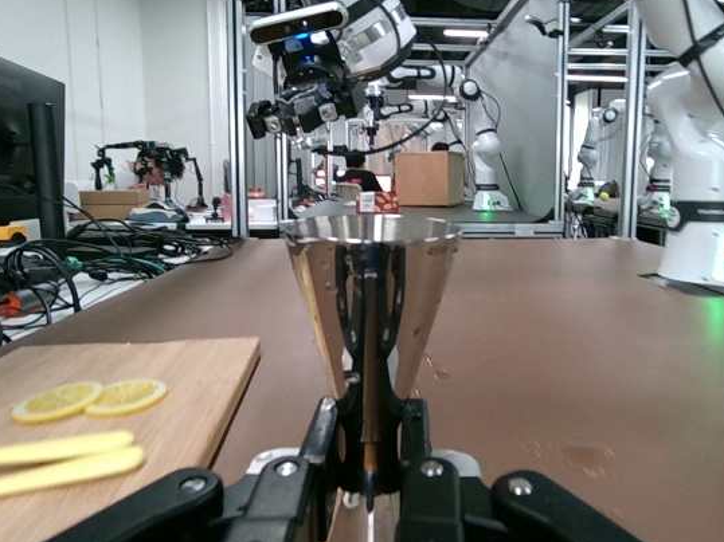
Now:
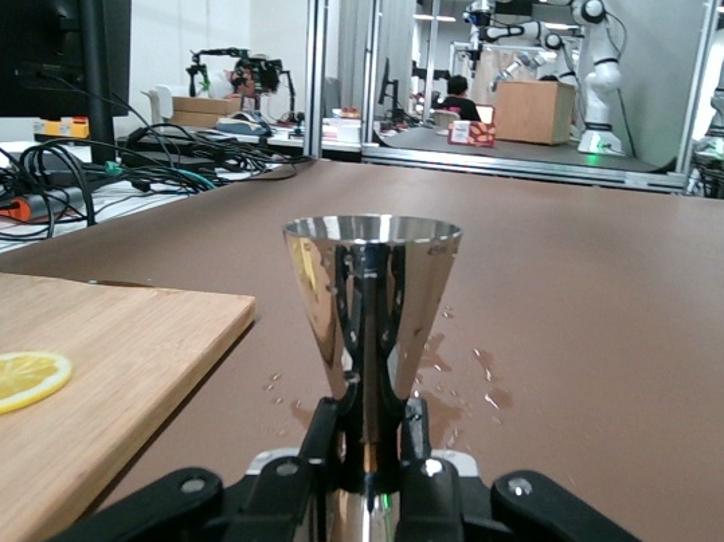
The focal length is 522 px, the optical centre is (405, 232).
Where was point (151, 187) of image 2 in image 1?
[108, 276]
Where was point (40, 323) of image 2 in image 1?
[116, 368]
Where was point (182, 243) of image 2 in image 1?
[169, 314]
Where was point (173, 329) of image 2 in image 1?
[214, 361]
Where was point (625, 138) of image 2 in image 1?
[511, 195]
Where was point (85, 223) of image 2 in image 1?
[72, 310]
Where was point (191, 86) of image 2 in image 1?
[97, 180]
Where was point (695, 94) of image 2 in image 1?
[559, 154]
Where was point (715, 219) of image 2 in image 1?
[586, 255]
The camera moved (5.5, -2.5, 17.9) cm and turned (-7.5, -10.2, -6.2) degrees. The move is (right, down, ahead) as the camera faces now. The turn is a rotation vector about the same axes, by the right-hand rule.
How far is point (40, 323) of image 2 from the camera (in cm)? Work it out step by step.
In image 1: (116, 368)
Lens distortion: small
Corrected for the turn = (116, 368) rotated by (7.5, 10.2, 6.2) degrees = (224, 266)
Disparity in x = 224 - 40 = 184 px
Pixels from centre = 224 - 405 = -181 px
Depth = (focal length * move right - pixels from centre * move ahead) / disparity = (522 * 5.5 - (-181) * 17.9) / 184 = (2871 - (-3239.9)) / 184 = 6110.9 / 184 = 33.2 cm
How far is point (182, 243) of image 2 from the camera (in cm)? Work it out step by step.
In image 1: (169, 314)
Lens distortion: small
Corrected for the turn = (169, 314) rotated by (7.5, 10.2, 6.2) degrees = (272, 223)
Disparity in x = 272 - 182 = 90 px
Pixels from centre = 272 - 405 = -133 px
Depth = (focal length * move right - pixels from centre * move ahead) / disparity = (522 * 5.5 - (-133) * 17.9) / 90 = (2871 - (-2380.7)) / 90 = 5251.7 / 90 = 58.4 cm
